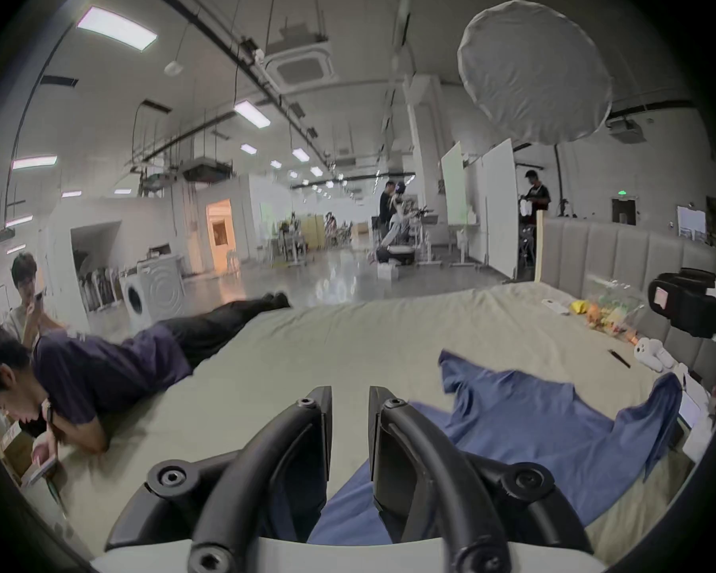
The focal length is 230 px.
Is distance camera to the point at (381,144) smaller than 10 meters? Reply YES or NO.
YES.
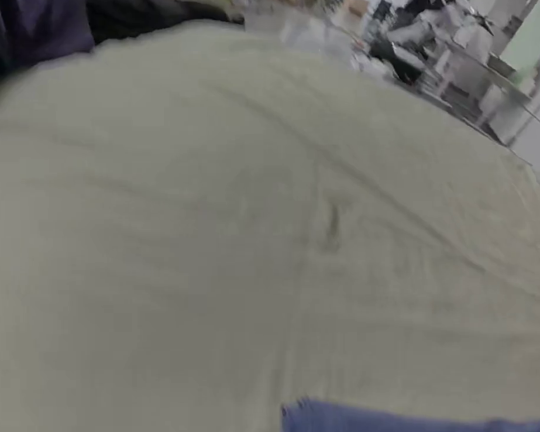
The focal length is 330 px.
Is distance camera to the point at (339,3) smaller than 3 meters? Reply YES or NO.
NO.
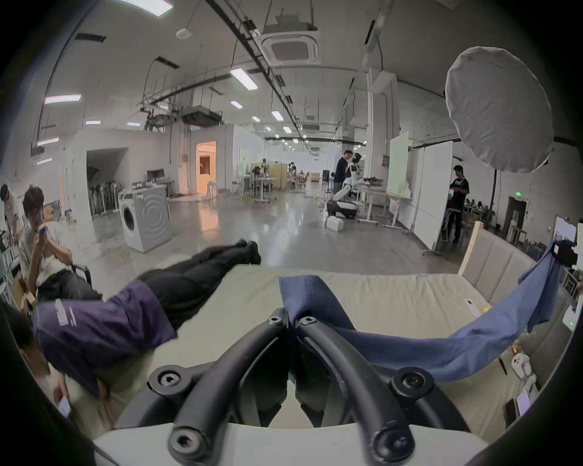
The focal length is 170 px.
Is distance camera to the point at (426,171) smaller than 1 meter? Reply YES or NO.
NO.
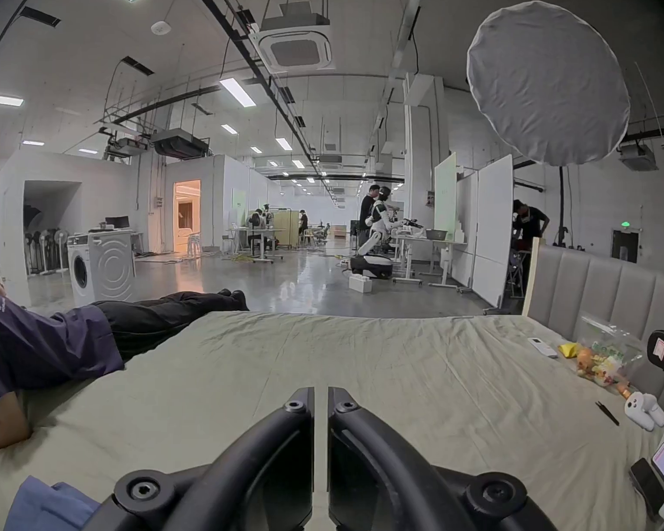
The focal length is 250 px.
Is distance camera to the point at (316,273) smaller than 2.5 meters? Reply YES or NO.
NO.
